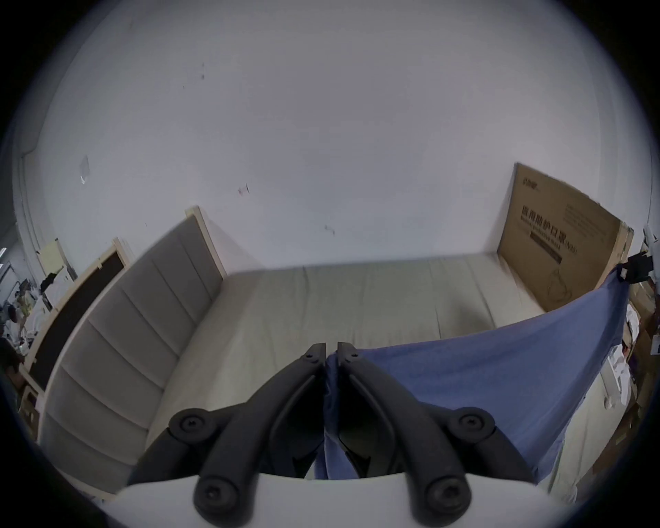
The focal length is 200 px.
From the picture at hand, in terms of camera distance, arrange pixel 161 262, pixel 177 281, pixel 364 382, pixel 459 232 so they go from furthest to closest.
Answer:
1. pixel 459 232
2. pixel 177 281
3. pixel 161 262
4. pixel 364 382

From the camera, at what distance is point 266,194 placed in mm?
734

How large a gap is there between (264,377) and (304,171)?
2.334 feet

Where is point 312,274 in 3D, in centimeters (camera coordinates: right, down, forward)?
(-7.8, 4.1, 85.0)

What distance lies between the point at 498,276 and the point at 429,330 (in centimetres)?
49.7

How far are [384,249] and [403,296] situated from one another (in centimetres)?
26.1

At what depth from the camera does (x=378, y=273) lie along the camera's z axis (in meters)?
0.802

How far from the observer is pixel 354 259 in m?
0.891

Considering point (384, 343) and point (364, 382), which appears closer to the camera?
point (364, 382)

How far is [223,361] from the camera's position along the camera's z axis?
0.527 m

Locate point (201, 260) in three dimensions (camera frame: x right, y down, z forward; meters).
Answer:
(-0.570, -0.021, 0.752)

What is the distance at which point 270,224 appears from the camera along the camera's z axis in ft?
2.645

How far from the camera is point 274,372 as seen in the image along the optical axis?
19.40 inches

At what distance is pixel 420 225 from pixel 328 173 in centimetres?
44.5

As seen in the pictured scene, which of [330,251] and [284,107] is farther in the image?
[330,251]

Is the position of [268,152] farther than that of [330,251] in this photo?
No

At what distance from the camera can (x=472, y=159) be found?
1.961 feet

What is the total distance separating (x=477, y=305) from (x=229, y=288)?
1.045 meters

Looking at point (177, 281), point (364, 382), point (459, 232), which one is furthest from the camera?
point (459, 232)

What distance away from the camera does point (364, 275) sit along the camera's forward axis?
804mm

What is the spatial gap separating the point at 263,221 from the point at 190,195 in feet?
1.292

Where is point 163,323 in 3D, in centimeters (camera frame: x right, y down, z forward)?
(-57.5, 20.3, 49.7)

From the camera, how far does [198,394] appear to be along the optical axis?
0.424m
